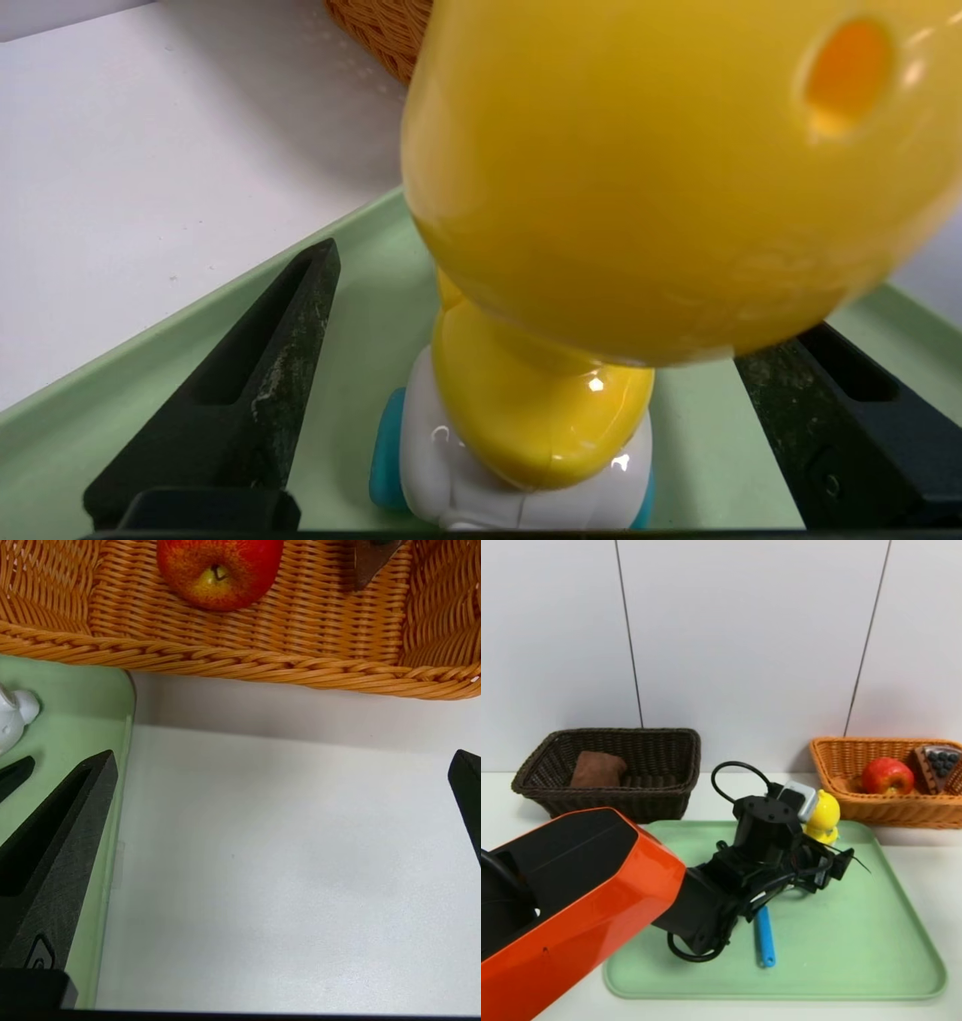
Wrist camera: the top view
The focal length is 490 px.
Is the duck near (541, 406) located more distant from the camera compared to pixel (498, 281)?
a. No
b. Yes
b

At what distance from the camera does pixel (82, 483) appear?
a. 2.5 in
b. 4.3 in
b

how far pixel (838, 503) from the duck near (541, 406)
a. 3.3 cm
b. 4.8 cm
b

